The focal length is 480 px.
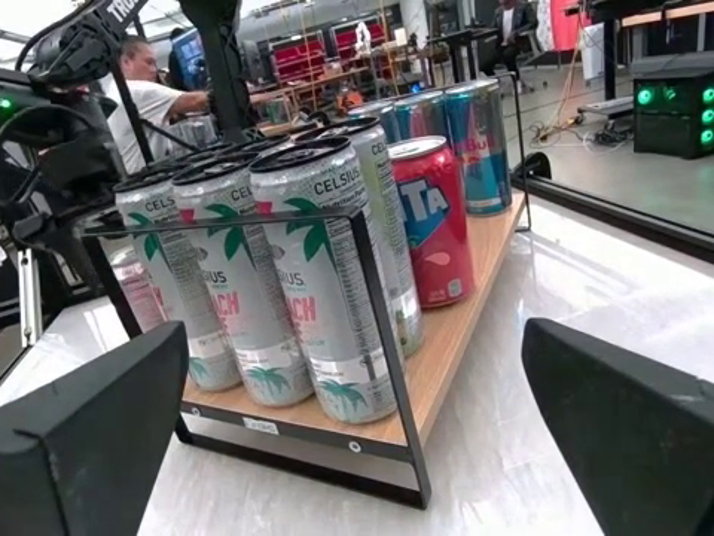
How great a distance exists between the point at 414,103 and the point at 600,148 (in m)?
4.070

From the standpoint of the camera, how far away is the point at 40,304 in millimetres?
695

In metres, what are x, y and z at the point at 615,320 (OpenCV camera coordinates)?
(0.204, 0.042, 0.400)

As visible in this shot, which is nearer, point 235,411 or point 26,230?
point 235,411

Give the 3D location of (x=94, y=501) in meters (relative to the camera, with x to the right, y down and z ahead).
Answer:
(-0.040, 0.035, 0.069)

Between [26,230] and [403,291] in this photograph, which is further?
[26,230]

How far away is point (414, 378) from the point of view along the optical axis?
1.043 ft

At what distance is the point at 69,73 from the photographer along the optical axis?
445 mm

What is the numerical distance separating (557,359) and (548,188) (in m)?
0.662

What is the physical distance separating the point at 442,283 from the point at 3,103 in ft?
1.372

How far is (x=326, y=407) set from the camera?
28.7 centimetres

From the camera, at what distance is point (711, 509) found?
0.065m

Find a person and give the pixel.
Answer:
(148,75)

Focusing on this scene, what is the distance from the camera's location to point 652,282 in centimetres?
44.0

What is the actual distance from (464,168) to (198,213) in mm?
346

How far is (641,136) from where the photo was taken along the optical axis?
12.243 ft

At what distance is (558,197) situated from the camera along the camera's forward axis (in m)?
0.682

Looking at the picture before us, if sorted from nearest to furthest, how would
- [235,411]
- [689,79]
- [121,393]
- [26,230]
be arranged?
[121,393] → [235,411] → [26,230] → [689,79]
